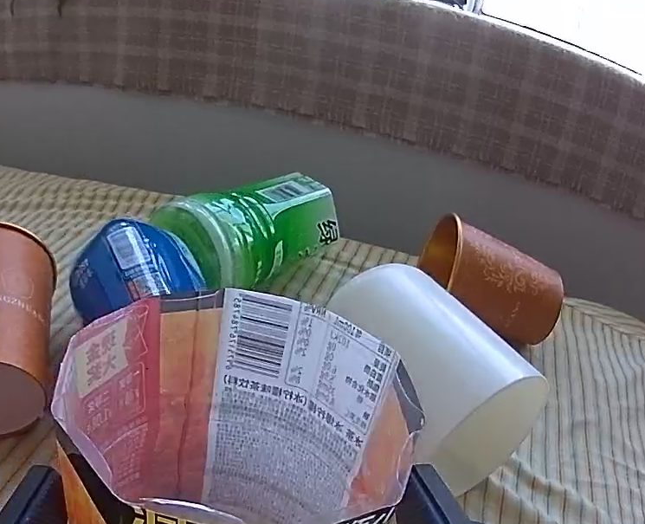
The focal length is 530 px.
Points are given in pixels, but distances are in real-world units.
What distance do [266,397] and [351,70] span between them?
383 mm

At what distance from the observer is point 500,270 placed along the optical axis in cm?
30.1

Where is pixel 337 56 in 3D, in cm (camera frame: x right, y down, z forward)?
(1.8, -18.3, 45.2)

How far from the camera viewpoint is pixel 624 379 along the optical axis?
30.9cm

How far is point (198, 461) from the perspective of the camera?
14.0 centimetres

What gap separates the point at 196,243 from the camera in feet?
0.87

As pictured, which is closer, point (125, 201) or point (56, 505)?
point (56, 505)

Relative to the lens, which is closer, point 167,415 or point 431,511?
point 431,511

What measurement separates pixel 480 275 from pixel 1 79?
1.760 feet

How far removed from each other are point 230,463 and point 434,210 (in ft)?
1.29

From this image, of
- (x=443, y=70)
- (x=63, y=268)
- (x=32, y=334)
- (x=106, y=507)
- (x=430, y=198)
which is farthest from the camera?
(x=430, y=198)

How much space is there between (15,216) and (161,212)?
0.542 ft

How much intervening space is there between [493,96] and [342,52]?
0.14 meters

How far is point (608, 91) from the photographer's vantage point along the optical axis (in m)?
0.42

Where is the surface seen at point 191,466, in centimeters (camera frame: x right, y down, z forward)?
(-3.6, 5.7, 13.9)

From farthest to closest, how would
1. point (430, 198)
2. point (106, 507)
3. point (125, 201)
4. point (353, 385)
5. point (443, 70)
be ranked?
point (430, 198) → point (443, 70) → point (125, 201) → point (353, 385) → point (106, 507)

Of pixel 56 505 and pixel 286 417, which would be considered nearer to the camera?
pixel 56 505

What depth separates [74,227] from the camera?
1.153 feet

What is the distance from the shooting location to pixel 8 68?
1.621ft

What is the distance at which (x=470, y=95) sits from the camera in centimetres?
44.7

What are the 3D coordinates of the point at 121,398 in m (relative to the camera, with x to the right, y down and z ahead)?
(-0.048, 0.033, 0.119)

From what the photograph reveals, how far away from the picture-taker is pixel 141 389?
124mm

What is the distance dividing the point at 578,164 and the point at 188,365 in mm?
441
